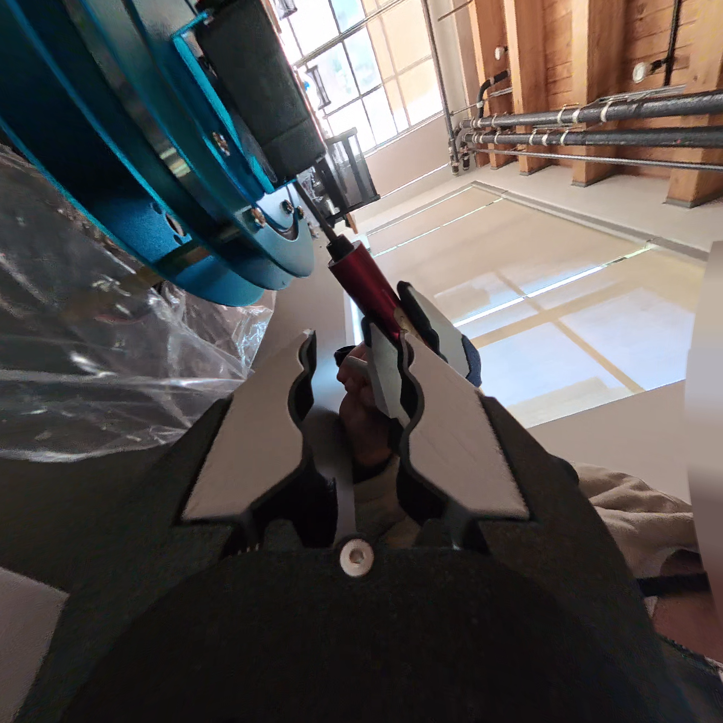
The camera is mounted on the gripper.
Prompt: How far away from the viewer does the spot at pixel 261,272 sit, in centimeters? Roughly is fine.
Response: The depth is 11 centimeters.

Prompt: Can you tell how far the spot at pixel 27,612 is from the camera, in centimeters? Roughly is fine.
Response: It's about 7 centimeters away.

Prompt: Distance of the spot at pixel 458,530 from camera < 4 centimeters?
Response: nope

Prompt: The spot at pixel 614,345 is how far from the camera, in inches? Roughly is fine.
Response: It's roughly 71 inches from the lens.

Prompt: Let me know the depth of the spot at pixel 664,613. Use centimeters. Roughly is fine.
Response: The spot at pixel 664,613 sits about 24 centimeters away.

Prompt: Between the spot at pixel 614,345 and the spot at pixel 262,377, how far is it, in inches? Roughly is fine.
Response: They're about 90 inches apart.

